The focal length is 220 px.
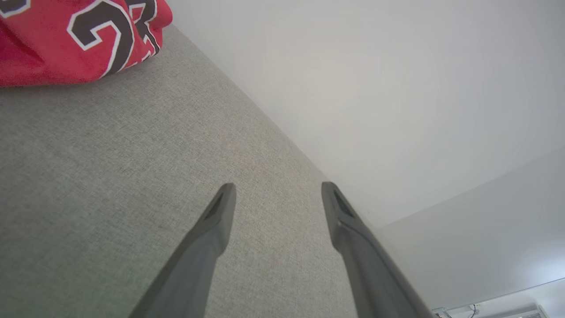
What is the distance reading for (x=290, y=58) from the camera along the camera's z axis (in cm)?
50.7

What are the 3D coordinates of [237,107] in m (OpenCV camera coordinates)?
(-0.066, -0.068, 0.328)

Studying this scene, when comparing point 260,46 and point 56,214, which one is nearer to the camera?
point 56,214

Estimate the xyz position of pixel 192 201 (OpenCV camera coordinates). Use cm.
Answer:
(-7.5, 4.2, 18.4)

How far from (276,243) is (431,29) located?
537mm

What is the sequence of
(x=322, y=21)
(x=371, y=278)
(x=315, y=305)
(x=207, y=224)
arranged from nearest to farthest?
(x=371, y=278), (x=207, y=224), (x=315, y=305), (x=322, y=21)

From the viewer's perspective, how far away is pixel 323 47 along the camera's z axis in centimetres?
48.7

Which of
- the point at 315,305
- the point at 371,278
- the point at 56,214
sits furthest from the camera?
the point at 315,305

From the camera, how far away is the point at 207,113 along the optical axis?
0.872ft

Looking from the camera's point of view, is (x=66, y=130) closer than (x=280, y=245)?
Yes

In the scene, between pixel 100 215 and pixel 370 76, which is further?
pixel 370 76

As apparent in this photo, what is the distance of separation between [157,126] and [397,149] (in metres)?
0.618

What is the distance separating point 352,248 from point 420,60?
1.861 ft

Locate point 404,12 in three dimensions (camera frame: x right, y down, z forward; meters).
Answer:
(0.258, -0.291, 0.440)

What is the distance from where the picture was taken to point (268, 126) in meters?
0.374

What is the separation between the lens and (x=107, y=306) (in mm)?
116

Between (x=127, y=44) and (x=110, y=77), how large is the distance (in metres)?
0.049

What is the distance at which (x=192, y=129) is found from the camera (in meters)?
0.232

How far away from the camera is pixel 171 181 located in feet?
0.592

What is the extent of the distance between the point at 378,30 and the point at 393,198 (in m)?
0.524

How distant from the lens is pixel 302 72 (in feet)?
1.712

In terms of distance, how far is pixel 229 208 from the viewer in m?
0.093

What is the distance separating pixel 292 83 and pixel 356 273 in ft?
1.693
